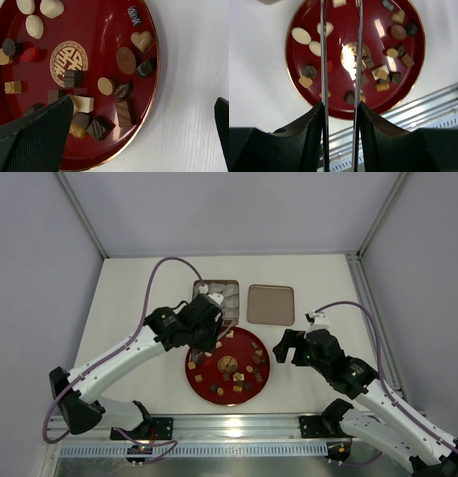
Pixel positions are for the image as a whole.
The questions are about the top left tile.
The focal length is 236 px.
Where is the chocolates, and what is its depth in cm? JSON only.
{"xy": [125, 59], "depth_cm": 29.7}
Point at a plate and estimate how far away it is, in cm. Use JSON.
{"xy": [92, 8], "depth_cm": 33.7}
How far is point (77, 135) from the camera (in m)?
0.32
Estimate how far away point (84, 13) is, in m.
0.34
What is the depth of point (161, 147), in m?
0.30
